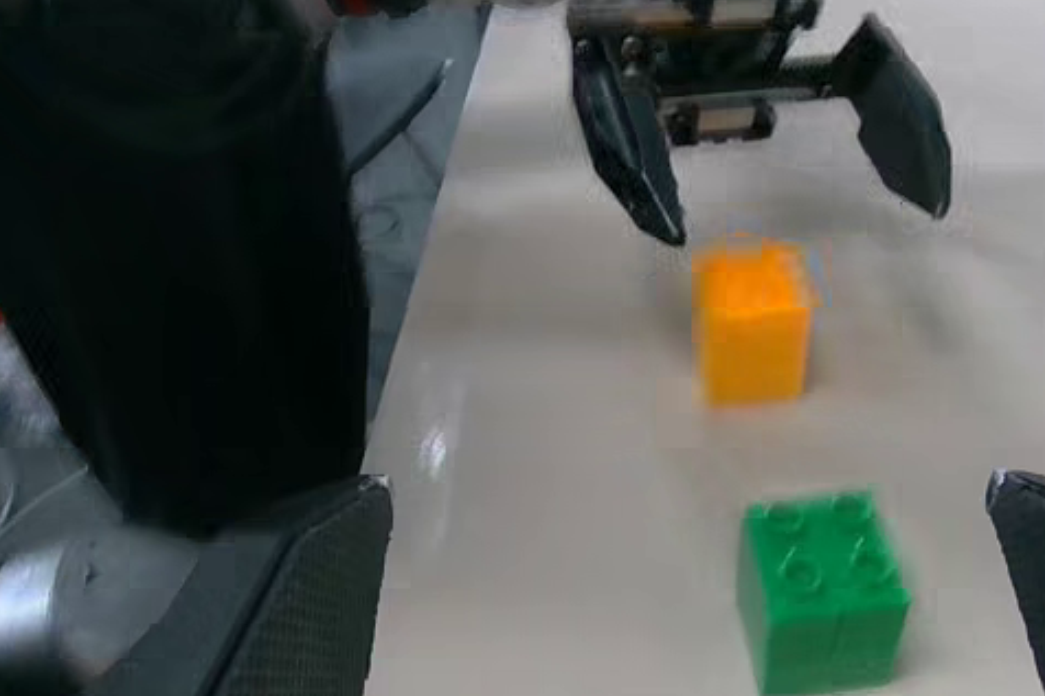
In reality, the yellow-orange cube at [756, 301] is 1.3 inches wide.
Of the yellow-orange cube at [756, 301] and the green cube at [824, 600], the one in front from the camera's view is the green cube.
Taking depth into account, the green cube at [824, 600] and the yellow-orange cube at [756, 301] are 3.8 inches apart.
